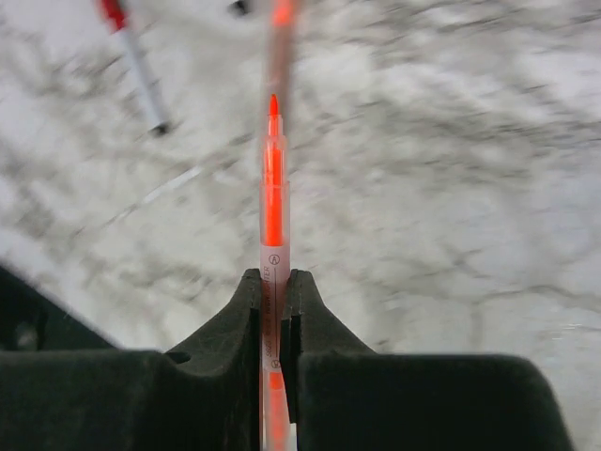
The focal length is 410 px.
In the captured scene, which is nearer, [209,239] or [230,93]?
[230,93]

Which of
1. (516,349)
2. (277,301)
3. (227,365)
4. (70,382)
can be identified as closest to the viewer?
(70,382)

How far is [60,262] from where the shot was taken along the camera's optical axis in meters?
0.348

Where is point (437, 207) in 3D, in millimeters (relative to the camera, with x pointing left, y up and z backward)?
(-71, 10, -212)

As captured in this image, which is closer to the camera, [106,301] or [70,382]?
[70,382]

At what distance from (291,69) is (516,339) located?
18.8 cm

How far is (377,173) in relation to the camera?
22.1 cm

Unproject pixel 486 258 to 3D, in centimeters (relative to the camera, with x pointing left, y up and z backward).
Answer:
(-9.5, -1.7, -20.6)

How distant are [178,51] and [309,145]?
107mm

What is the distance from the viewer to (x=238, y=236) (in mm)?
267

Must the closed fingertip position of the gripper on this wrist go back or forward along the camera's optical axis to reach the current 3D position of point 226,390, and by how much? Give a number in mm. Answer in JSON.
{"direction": "back", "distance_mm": 104}

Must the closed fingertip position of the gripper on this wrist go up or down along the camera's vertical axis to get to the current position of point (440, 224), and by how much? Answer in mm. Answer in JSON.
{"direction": "up", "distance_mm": 20}

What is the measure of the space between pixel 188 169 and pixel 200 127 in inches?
1.17

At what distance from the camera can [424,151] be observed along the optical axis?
0.209 m

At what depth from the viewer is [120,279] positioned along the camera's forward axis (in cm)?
32.1

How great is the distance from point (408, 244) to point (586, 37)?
4.77 inches

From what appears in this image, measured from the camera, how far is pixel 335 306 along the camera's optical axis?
0.247m

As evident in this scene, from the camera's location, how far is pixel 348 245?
0.774ft

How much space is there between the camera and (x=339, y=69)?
8.61 inches

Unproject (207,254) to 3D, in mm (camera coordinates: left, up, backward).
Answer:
(64, -20, -280)

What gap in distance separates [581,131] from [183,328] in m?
0.273

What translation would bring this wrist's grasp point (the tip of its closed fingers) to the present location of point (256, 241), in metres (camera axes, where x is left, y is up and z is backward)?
(0.021, 0.009, -0.112)

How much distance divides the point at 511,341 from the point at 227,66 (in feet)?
0.727

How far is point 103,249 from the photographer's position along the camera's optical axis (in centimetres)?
32.2

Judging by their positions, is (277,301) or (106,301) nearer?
(277,301)

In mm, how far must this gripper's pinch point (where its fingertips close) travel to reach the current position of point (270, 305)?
30

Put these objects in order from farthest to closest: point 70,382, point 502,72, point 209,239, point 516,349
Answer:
point 209,239
point 516,349
point 502,72
point 70,382
